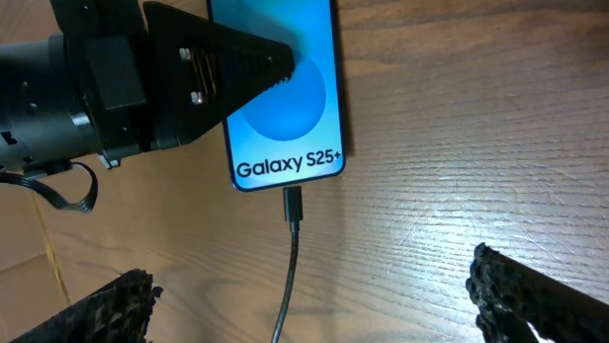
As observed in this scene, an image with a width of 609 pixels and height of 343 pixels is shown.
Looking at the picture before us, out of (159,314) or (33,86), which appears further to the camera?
(159,314)

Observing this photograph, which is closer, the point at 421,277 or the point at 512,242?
the point at 512,242

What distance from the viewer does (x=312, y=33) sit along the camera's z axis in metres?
0.195

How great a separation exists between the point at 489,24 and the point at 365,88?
0.238 ft

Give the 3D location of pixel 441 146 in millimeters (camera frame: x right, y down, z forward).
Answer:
(79, -14, 187)

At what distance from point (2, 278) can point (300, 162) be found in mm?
863

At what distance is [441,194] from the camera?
0.637 ft

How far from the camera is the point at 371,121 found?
8.16 inches

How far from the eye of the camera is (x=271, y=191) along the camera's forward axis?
0.276 meters

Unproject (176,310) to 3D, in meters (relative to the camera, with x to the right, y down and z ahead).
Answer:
(-0.179, 0.195, 0.443)

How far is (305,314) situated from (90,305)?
9.68 inches

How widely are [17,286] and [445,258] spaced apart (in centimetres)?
92.3

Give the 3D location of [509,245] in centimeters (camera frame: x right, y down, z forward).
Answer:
(11.4, 4.1, 18.0)

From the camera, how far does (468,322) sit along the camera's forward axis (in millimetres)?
205

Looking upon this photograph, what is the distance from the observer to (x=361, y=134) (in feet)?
0.701

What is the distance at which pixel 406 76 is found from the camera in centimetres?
18.8

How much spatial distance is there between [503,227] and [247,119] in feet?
0.511

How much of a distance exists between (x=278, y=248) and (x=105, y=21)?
21.8 centimetres

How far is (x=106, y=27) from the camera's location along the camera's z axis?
120 millimetres

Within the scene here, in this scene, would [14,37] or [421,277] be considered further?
[14,37]

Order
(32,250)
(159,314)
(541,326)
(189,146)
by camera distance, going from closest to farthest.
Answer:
1. (541,326)
2. (189,146)
3. (159,314)
4. (32,250)

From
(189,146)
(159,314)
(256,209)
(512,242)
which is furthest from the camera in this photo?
(159,314)

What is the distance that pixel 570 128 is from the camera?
0.498 feet
